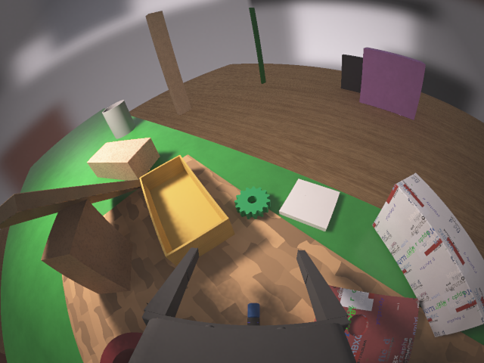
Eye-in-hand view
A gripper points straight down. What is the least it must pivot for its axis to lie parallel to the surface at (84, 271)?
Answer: 0°
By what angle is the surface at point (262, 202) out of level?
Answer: 1°
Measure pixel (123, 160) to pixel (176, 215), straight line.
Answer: 6.1 inches
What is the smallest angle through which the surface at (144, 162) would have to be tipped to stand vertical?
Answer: 0°
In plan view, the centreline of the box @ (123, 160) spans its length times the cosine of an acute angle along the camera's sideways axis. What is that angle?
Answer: 15°
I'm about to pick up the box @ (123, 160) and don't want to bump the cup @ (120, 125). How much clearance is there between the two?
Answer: 4.9 inches
